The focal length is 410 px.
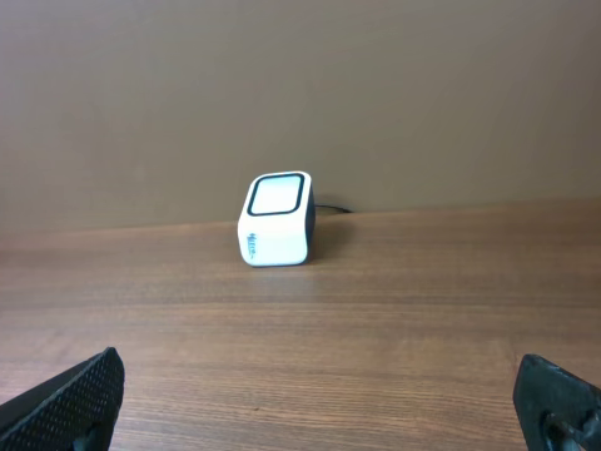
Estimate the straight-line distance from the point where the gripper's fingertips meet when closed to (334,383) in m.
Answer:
0.26

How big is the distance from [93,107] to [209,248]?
301 mm

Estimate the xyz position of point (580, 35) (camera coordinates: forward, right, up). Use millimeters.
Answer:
(474, 341, 231)

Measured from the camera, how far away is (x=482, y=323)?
0.37 m

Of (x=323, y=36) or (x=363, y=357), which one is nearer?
(x=363, y=357)

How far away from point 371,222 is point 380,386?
1.011ft

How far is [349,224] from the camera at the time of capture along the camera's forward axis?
23.72 inches

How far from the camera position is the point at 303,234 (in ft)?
1.65

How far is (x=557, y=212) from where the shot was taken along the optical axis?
52.8 cm

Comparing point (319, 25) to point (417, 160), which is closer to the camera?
point (319, 25)

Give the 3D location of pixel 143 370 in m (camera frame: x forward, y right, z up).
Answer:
(0.394, -0.150, -0.138)

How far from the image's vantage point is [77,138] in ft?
2.27

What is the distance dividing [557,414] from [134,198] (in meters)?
0.74

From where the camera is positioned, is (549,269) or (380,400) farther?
(549,269)

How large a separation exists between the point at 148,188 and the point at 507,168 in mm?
575

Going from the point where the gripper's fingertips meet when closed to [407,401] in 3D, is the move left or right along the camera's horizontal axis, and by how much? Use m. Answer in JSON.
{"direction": "right", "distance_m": 0.078}

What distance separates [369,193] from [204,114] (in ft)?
0.92

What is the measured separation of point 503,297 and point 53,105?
0.72 metres

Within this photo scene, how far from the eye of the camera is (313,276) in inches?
19.42

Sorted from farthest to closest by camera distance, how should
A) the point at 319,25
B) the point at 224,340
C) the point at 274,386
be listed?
the point at 319,25 > the point at 224,340 > the point at 274,386

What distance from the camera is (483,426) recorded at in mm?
275

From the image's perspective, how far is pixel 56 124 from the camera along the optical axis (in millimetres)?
689

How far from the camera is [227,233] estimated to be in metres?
0.65

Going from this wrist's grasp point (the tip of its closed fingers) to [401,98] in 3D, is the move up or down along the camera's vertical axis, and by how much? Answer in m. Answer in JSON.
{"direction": "up", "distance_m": 0.210}

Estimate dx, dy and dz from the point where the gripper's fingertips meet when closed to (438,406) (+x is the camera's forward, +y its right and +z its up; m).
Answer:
(0.202, 0.099, -0.100)

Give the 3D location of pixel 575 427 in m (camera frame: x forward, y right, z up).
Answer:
(0.071, 0.050, -0.037)

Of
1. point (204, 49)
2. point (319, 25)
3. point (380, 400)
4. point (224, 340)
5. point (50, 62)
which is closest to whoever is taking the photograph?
point (380, 400)
